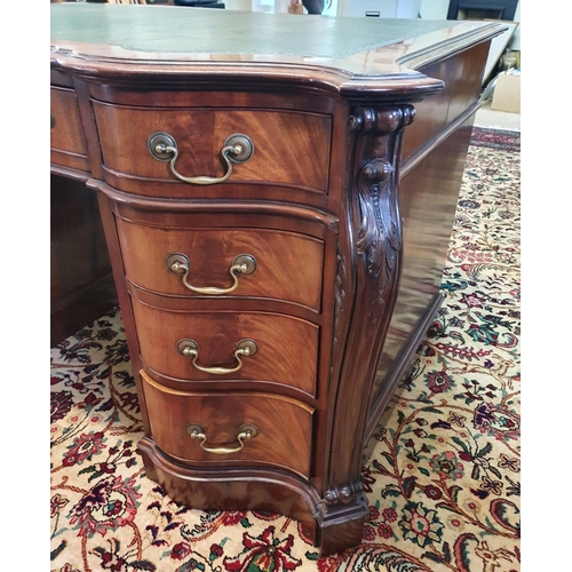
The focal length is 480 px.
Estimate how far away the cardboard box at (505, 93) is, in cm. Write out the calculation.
Edges: (505, 72), (505, 112)
Actual size ~ 34.7 cm
Size in pixels = 112 - 72 = 40 px
Distance from the camera = focal length * actual size / size in pixels = 480 * 34.7 / 40 = 416.4 cm
